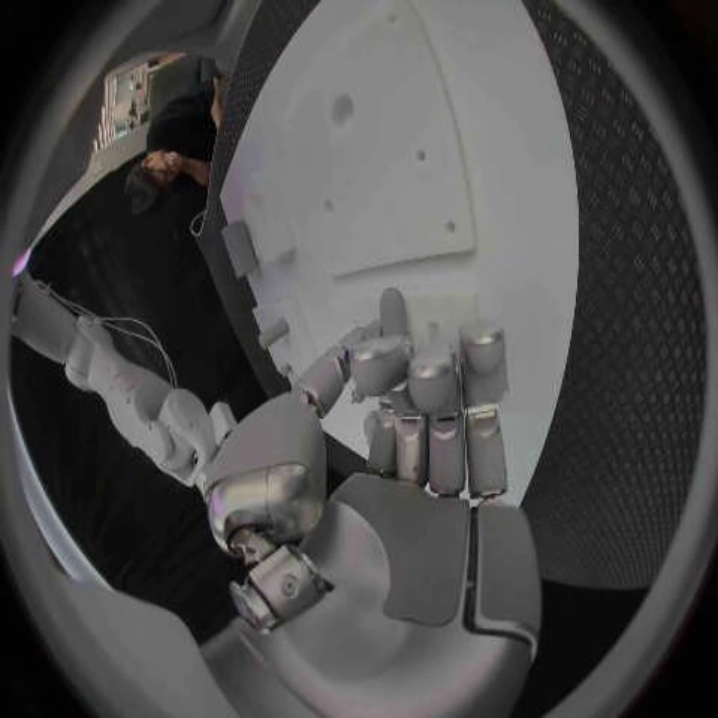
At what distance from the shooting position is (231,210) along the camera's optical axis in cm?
23.0

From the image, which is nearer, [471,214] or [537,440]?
[471,214]

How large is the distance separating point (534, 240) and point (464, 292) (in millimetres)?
41

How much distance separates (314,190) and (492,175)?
4.64 inches

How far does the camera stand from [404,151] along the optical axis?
0.078 m

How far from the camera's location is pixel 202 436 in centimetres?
25.3

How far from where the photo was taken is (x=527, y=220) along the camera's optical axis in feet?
0.213

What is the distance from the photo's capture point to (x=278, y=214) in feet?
0.519

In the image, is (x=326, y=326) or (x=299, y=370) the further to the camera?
(x=299, y=370)

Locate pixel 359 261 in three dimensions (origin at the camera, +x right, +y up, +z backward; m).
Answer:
(-0.002, 0.052, -0.128)

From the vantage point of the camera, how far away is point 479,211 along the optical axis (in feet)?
0.254

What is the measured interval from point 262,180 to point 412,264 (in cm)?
14.5

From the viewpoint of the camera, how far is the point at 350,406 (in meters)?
0.245

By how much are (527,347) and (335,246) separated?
131 millimetres

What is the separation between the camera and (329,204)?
122 mm

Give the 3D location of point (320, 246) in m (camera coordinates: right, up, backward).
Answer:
(-0.033, 0.073, -0.152)

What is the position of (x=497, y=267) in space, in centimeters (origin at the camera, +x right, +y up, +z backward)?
(6.6, 3.7, -8.3)

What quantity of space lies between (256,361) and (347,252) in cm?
46.2

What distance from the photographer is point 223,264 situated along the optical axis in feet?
1.204

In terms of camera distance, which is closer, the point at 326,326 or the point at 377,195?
the point at 377,195

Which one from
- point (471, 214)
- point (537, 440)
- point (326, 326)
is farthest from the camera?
point (326, 326)

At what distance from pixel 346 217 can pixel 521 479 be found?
20.5cm

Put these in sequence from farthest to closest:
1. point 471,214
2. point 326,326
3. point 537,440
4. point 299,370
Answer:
point 299,370 > point 326,326 > point 537,440 > point 471,214
